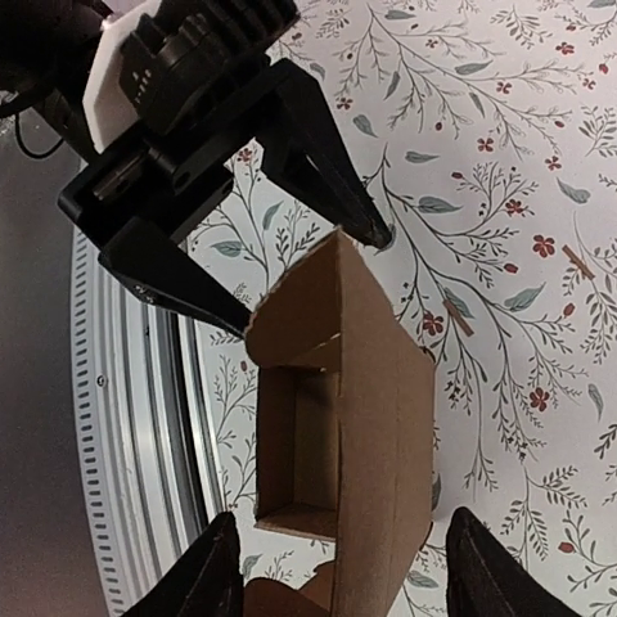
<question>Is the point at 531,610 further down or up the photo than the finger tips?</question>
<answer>Down.</answer>
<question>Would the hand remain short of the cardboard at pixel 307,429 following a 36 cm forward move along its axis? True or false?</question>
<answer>False.</answer>
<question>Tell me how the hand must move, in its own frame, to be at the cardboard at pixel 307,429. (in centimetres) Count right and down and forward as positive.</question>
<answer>[-2.0, 11.0, 16.5]</answer>
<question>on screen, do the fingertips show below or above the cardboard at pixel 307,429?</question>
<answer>Below.</answer>
